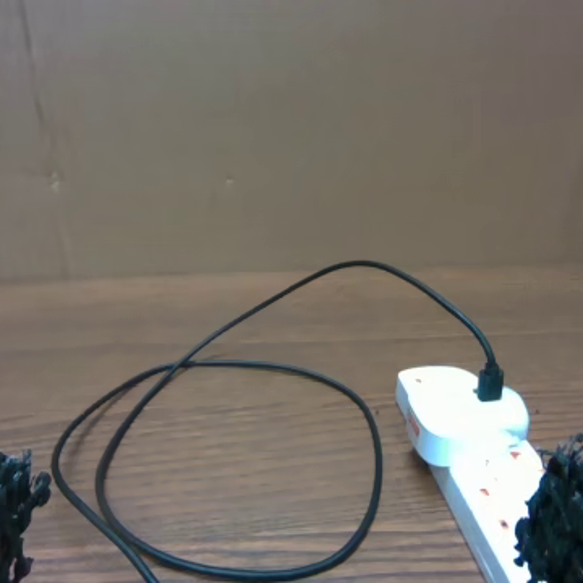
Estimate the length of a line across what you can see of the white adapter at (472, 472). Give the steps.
Real span: about 6.1 cm
Edges: (439, 485), (533, 451)
Span in the image = sqrt((533 - 439)^2 + (485 - 451)^2) = 100 px
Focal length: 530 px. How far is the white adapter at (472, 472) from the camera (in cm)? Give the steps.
Depth = focal length * real span / span in the image = 530 * 6.1 / 100 = 32.3 cm
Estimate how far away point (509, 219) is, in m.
0.65
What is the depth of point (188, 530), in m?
0.30
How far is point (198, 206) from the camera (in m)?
0.60
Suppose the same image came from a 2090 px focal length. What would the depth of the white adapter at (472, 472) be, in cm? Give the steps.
Depth = focal length * real span / span in the image = 2090 * 6.1 / 100 = 127.5 cm
